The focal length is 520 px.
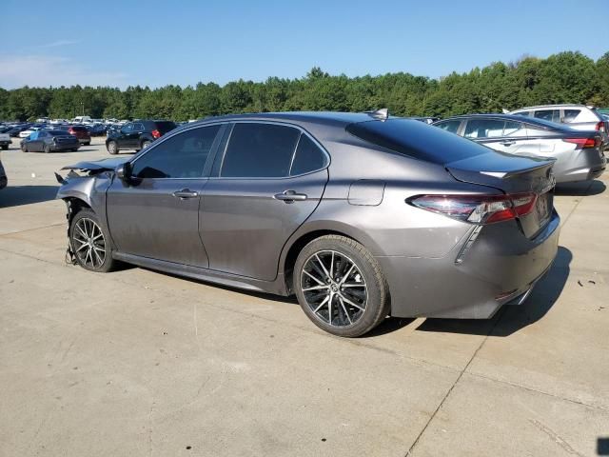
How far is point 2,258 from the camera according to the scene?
635 cm

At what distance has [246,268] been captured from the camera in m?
4.21

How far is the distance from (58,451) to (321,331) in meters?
1.93

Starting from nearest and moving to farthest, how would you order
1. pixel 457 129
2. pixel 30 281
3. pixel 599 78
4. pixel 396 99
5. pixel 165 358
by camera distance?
pixel 165 358 → pixel 30 281 → pixel 457 129 → pixel 599 78 → pixel 396 99

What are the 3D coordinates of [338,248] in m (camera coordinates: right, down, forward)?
(0.24, 0.14, 3.64)

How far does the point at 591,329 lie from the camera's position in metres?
3.81

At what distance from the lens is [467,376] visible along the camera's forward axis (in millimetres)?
3203

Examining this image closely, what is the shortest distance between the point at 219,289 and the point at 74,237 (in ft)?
6.58

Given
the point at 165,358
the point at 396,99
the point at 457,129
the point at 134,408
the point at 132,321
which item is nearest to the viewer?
the point at 134,408

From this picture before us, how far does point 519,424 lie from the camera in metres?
2.70

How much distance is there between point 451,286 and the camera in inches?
130

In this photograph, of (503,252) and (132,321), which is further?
(132,321)

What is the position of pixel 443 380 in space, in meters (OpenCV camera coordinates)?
(0.86, 0.93, 3.17)

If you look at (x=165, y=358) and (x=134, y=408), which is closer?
(x=134, y=408)

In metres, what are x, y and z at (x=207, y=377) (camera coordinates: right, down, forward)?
(-0.62, 0.96, 3.32)

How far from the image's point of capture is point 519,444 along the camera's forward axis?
2.54 m

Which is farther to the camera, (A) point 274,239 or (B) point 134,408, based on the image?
(A) point 274,239

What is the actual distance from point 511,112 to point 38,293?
11.4m

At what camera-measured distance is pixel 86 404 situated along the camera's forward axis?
3064mm

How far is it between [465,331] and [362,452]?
1638mm

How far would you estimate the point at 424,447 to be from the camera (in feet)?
8.41

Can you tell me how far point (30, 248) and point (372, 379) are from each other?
18.1 feet

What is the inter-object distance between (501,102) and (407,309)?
6189cm
